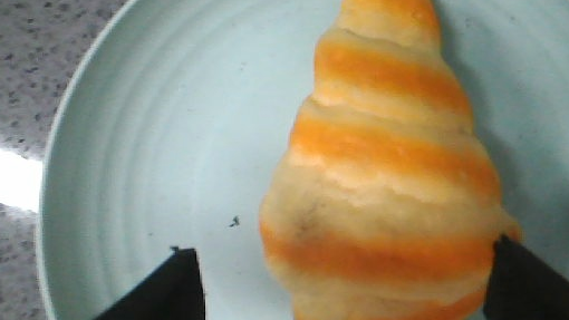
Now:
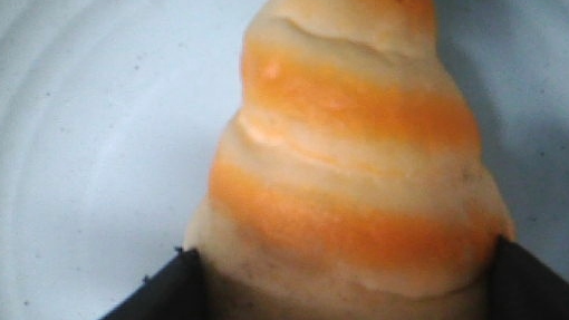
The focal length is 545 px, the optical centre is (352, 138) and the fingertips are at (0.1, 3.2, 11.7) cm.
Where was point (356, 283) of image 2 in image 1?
[388, 187]
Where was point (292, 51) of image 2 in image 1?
[350, 44]
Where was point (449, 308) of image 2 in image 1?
[450, 209]
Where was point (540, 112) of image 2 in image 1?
[520, 116]
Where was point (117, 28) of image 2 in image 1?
[231, 43]
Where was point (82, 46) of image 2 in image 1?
[208, 54]
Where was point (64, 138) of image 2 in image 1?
[189, 116]
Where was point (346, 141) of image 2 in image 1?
[384, 96]
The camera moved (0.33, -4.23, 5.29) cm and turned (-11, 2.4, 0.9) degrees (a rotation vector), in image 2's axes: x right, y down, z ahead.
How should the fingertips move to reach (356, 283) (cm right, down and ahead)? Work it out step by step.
Same point in image 1: (388, 187)
Lens distortion: small
Without the rotation = (388, 187) rotated by (11, -2.4, -0.9) degrees = (365, 82)
Parallax in y = 82 - 283 = -201 px
Pixels from centre = 82 - 138 = -56 px
Depth = (focal length * move down - pixels from centre * move ahead) / parallax = (545 * (-4.23) - (-56) * 5.29) / (-201) = (-2305.35 - (-296.24)) / (-201) = -2009.11 / (-201) = 10.0 cm
Right of the camera = (x - centre x) * depth / focal length = (356 - 352) * 10.0 / 545 = 0.1 cm
Down from the camera = (y - centre y) * depth / focal length = (283 - 138) * 10.0 / 545 = 2.7 cm
Offset = (right, down, depth) - fingertips = (0.1, 2.7, 10.0) - (0.1, 3.2, 11.7) = (0.0, -0.5, -1.7) cm
Would the fingertips close on that exact spot? maybe
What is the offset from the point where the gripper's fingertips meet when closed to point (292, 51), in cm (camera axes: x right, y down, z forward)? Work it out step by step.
Same point in image 1: (350, 44)
Lens distortion: small
Without the rotation = (350, 44) rotated by (11, -2.4, -0.9) degrees = (324, -69)
Parallax in y = -69 - 51 = -120 px
Pixels from centre = -69 - 138 = -207 px
Depth = (focal length * move down - pixels from centre * move ahead) / parallax = (545 * (-4.23) - (-207) * 5.29) / (-120) = (-2305.35 - (-1095.03)) / (-120) = -1210.32 / (-120) = 10.1 cm
Right of the camera = (x - centre x) * depth / focal length = (292 - 352) * 10.1 / 545 = -1.1 cm
Down from the camera = (y - centre y) * depth / focal length = (51 - 138) * 10.1 / 545 = -1.6 cm
Offset = (right, down, depth) - fingertips = (-1.1, -1.6, 10.1) - (0.1, 3.2, 11.7) = (-1.2, -4.8, -1.6) cm
Would the fingertips close on that exact spot? no
